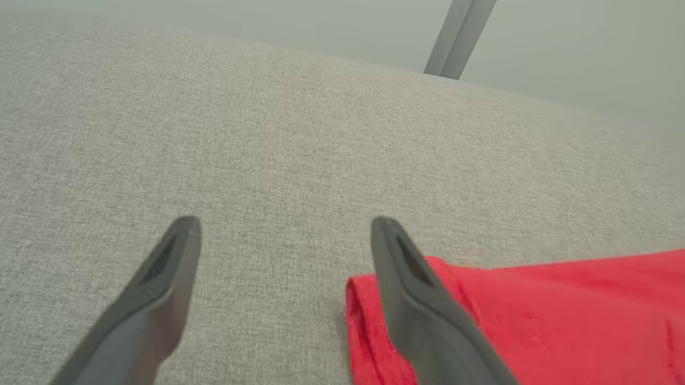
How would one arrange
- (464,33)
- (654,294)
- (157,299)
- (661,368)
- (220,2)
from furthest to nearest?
(464,33), (220,2), (654,294), (661,368), (157,299)

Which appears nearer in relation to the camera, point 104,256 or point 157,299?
point 157,299

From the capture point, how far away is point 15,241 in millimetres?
160

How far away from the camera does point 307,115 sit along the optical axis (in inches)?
11.71

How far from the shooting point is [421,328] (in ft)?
0.274

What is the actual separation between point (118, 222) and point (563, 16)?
78.3cm

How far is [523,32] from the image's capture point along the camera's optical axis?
2.495 feet

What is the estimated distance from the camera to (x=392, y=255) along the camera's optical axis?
97 millimetres

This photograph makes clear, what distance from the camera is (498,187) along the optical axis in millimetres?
289

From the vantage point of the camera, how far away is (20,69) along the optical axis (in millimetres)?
254

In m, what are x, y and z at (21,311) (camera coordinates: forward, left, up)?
(0.142, 0.120, -0.045)

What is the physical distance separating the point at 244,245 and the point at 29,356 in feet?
0.314

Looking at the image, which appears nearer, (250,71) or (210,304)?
(210,304)

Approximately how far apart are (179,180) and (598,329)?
0.690ft

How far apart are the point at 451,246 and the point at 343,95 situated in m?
0.154

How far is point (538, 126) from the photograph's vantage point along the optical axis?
376mm

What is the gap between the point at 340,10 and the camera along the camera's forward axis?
2.260 feet

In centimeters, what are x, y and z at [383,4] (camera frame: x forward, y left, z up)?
(69.4, -6.1, 29.1)

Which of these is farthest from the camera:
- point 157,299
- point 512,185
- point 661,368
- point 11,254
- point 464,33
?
point 464,33

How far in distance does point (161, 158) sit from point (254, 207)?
0.197 feet

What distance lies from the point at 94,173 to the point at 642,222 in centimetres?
33.4

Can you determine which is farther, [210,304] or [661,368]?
[661,368]

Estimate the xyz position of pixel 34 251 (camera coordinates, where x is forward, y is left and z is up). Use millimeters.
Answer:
(160, 128, -24)
